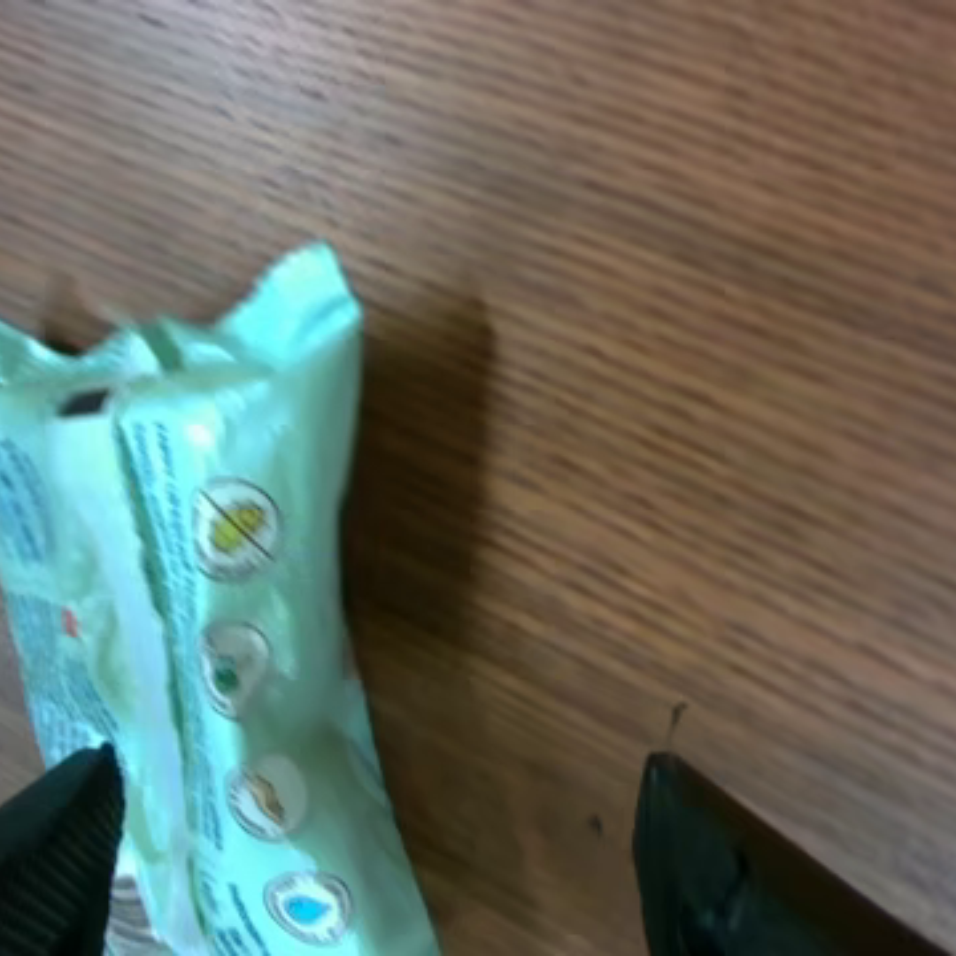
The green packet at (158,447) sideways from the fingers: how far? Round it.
3 centimeters to the left
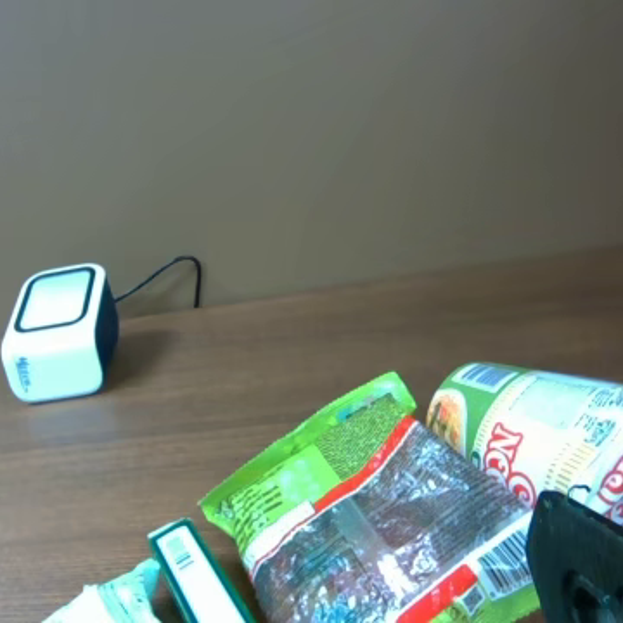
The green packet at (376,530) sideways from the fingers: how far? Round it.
5 centimeters to the right
